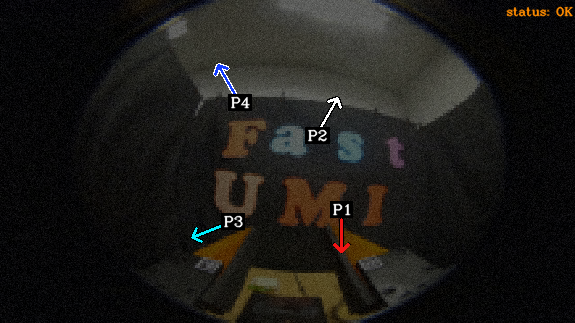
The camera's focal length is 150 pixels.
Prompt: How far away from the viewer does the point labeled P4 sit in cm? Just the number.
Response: 173

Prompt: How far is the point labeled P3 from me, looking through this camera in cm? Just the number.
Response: 61

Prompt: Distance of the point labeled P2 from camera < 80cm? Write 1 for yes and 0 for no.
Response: 0

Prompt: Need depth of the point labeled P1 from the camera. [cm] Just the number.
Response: 9

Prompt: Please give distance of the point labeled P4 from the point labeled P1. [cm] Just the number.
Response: 293

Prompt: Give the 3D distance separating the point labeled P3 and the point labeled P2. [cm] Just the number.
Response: 218

